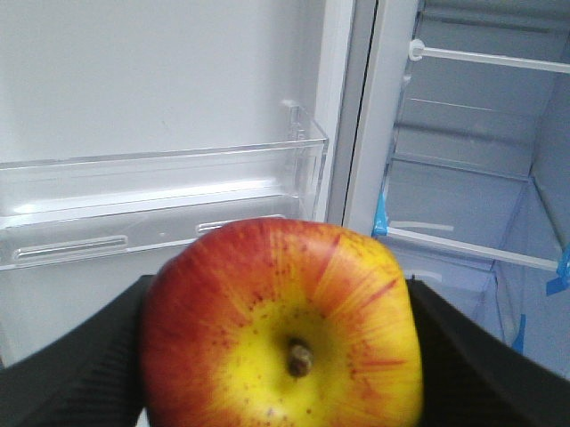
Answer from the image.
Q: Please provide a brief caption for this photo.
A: Red and yellow fruit before an open refrigerator
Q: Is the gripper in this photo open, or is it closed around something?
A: Closed around a round object
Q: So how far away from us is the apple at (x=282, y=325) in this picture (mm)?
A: Around 87 mm.
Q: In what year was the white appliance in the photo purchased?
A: The photo cannot show that
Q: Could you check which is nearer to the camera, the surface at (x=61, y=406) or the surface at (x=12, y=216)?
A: The surface at (x=61, y=406), I think.
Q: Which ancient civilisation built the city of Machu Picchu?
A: The Inca civilisation
